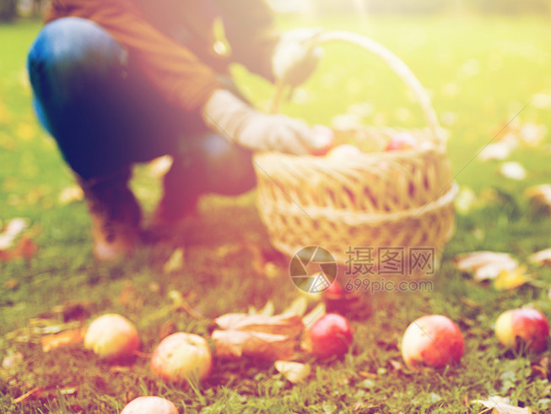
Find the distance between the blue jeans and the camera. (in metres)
roughly 1.29 m
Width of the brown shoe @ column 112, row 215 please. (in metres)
roughly 0.09 m
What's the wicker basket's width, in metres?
roughly 0.33 m
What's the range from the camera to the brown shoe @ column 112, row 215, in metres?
roughly 1.33 m
